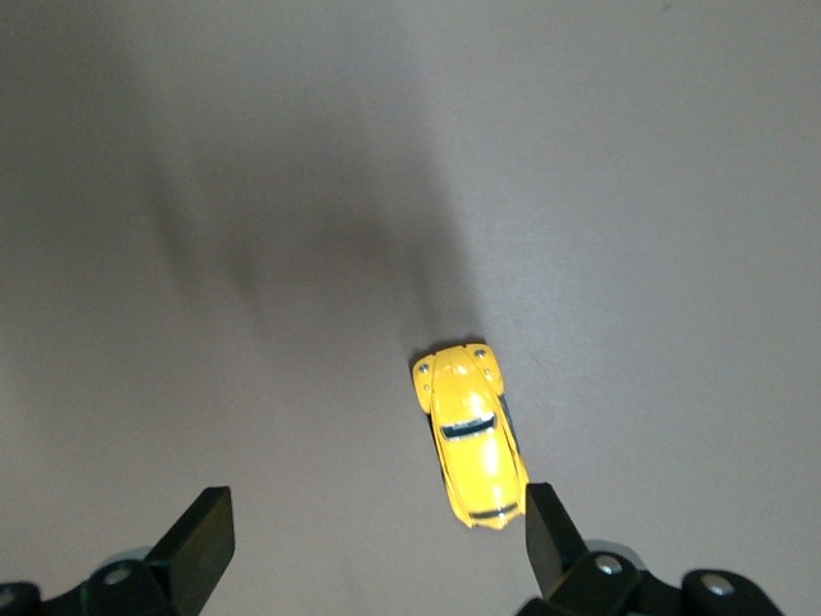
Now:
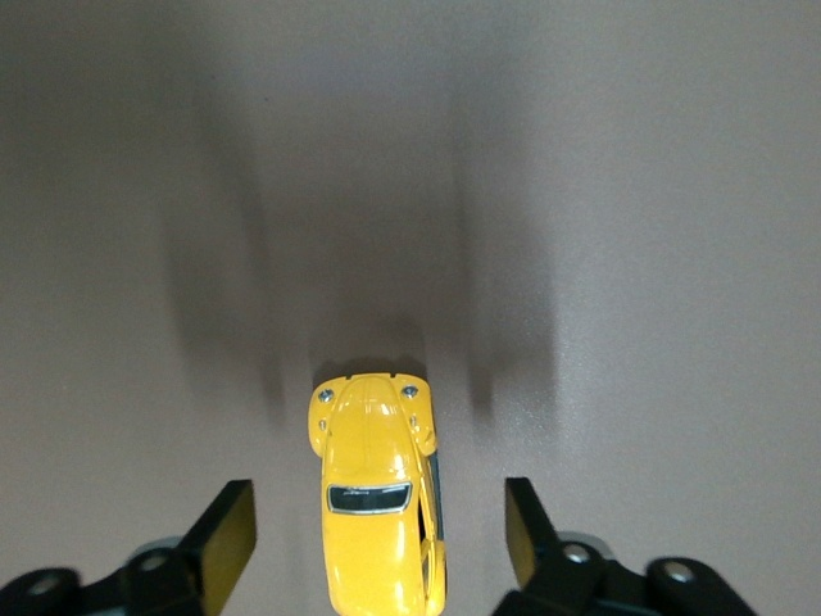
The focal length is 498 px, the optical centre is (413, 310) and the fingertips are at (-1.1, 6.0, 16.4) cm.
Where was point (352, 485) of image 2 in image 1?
[456, 422]
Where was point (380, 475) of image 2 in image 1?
[473, 412]
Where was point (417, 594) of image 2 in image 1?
[514, 486]
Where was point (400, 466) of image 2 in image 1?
[485, 404]
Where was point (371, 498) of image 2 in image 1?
[470, 428]
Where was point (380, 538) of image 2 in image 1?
[482, 451]
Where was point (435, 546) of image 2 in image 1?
[517, 455]
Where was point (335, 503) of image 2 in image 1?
[447, 435]
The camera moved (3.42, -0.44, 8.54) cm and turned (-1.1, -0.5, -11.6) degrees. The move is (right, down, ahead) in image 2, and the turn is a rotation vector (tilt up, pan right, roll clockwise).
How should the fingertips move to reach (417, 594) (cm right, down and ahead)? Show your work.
In image 1: (514, 486)
Lens distortion: small
Without the rotation = (514, 486) rotated by (1.1, 0.5, 11.6) degrees = (481, 493)
Parallax in y = 493 - 594 = -101 px
Pixels from centre = 493 - 310 = 183 px
Depth = (focal length * move down - pixels from centre * move ahead) / parallax = (498 * (-0.44) - 183 * 8.54) / (-101) = (-219.12 - 1562.82) / (-101) = -1781.94 / (-101) = 17.6 cm
Right of the camera: about 0.1 cm
Down from the camera: about 10.2 cm
From the fingertips = (right, down, depth) - fingertips = (0.1, 10.2, 17.6) - (-1.1, 6.0, 16.4) = (1.2, 4.2, 1.2) cm
If I closed now, would that point be between the fingertips? no
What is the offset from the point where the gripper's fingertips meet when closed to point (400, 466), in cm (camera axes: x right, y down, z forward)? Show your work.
In image 1: (485, 404)
Lens distortion: small
Without the rotation = (485, 404) rotated by (1.1, 0.5, 11.6) degrees = (470, 407)
Parallax in x = 470 - 400 = 70 px
Pixels from centre = 470 - 413 = 57 px
Depth = (focal length * move right - pixels from centre * move ahead) / parallax = (498 * 3.42 - 57 * 8.54) / 70 = (1703.16 - 486.78) / 70 = 1216.38 / 70 = 17.4 cm
Right of the camera = (x - centre x) * depth / focal length = (400 - 413) * 17.4 / 498 = -0.5 cm
Down from the camera = (y - centre y) * depth / focal length = (466 - 310) * 17.4 / 498 = 5.5 cm
From the fingertips = (right, down, depth) - fingertips = (-0.5, 5.5, 17.4) - (-1.1, 6.0, 16.4) = (0.6, -0.5, 1.0) cm
If I closed now, would that point be between the fingertips? maybe
